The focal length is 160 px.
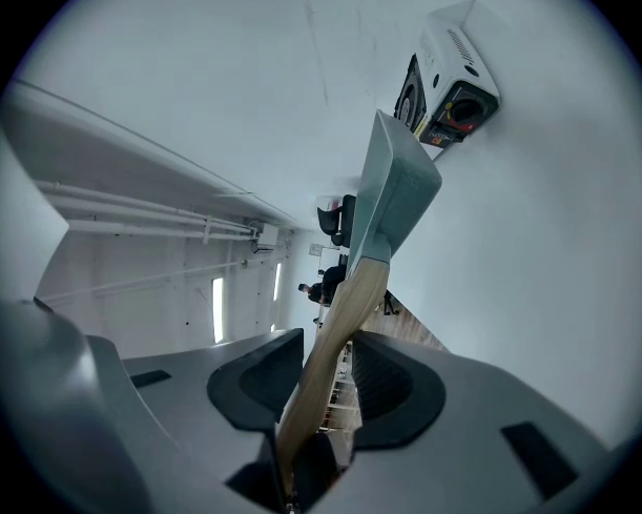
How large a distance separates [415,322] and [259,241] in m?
3.541

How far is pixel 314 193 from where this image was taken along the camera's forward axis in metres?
1.584

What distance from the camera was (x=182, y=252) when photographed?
240.2cm

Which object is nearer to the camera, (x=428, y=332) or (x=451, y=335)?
(x=451, y=335)

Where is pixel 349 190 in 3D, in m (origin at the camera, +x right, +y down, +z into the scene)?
(0.247, -0.584, 1.322)

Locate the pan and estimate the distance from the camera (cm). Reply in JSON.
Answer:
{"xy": [394, 190], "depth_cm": 8.0}

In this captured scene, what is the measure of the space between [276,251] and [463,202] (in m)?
5.507

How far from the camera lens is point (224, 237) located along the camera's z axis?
2.421 m

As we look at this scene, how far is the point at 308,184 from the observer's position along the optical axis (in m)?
1.323

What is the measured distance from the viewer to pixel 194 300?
278.5 cm

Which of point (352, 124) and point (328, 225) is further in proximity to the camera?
point (328, 225)

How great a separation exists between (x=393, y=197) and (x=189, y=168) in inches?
69.52

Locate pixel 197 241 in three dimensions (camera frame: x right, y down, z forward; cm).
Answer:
(-242.5, -29.5, 268.8)

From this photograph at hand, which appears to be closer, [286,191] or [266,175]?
[266,175]

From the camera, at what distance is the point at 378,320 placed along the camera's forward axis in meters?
3.067

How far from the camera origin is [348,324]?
10.0 centimetres

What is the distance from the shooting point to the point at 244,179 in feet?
4.439

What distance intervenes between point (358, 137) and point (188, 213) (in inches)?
81.72

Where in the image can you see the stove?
(447, 85)

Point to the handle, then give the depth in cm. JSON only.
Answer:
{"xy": [347, 301], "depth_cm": 10.0}
